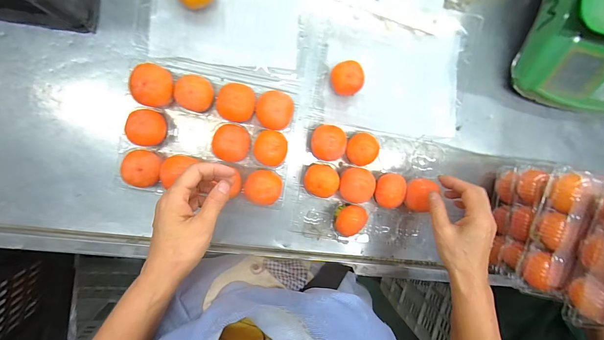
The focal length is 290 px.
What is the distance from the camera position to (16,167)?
1.232 feet

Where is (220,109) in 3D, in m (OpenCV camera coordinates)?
(-0.106, -0.079, 0.375)

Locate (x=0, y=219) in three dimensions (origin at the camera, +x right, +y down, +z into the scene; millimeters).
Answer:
(-390, 64, 374)

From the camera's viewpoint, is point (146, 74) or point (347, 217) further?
point (347, 217)

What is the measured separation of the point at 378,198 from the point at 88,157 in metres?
0.405

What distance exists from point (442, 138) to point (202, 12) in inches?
15.60

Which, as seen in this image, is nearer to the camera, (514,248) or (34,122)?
(34,122)

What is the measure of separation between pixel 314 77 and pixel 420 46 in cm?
17.7

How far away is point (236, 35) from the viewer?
39.0cm

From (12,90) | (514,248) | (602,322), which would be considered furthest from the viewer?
(514,248)

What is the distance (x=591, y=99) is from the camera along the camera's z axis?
46.2 centimetres

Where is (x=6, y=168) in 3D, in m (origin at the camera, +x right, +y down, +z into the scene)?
(-0.381, -0.002, 0.372)

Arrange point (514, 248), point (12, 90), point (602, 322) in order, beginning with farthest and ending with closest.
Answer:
point (514, 248), point (12, 90), point (602, 322)

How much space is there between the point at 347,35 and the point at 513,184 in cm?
32.9

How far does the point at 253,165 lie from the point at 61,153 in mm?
252

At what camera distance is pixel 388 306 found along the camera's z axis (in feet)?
3.777

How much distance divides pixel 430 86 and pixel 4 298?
726 mm

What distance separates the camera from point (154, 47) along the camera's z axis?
36.8 cm

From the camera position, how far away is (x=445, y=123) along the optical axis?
0.444 meters

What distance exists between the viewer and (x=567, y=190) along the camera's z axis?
35.5cm

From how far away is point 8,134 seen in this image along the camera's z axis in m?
0.367

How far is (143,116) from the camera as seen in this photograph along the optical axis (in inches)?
14.10
